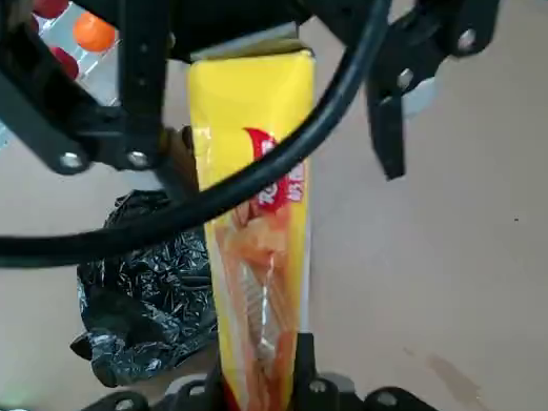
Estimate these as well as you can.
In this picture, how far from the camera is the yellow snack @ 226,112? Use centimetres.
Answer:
About 9.9 cm
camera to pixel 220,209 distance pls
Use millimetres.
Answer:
About 90 mm
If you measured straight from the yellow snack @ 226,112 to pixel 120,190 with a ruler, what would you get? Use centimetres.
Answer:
About 70.4 cm
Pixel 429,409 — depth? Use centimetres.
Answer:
About 9.6 cm
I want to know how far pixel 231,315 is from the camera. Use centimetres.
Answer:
About 10.4 cm
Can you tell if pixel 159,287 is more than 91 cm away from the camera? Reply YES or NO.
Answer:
NO
